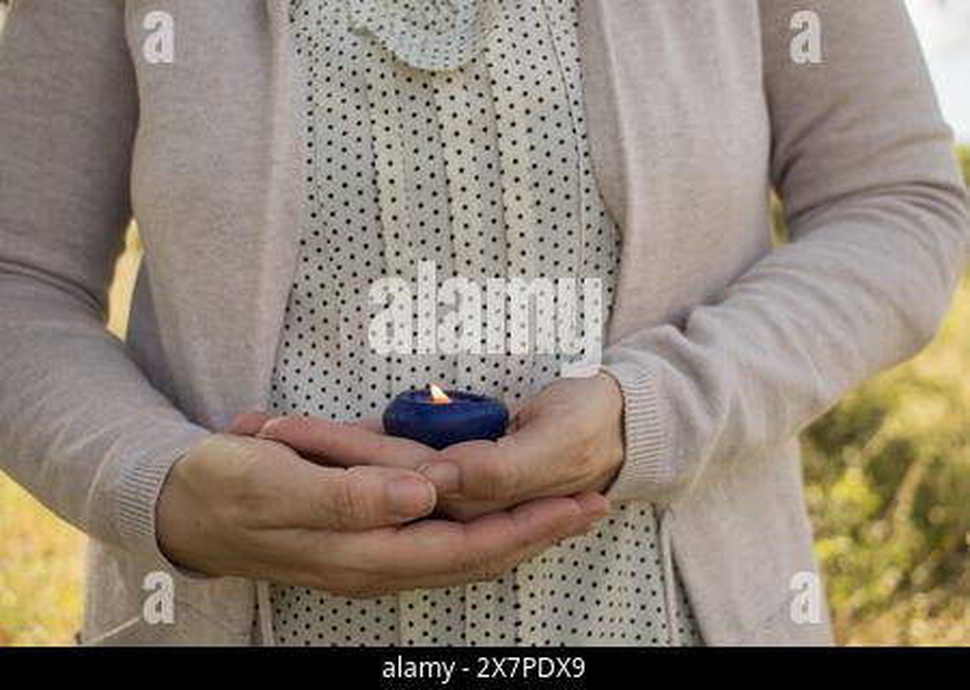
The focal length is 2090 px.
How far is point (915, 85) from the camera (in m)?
0.924
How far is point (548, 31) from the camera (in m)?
0.891
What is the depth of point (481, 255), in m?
0.872
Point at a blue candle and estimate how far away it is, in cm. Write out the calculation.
Location: (445, 417)
Endpoints: (384, 417), (507, 419)
Size in pixels = √((507 − 384)² + (419 − 417)²) = 123 px
Physical size ≈ 4.8 cm
Depth = focal length × physical size ÷ size in pixels = 2090 × 4.8 ÷ 123 = 81.6 cm
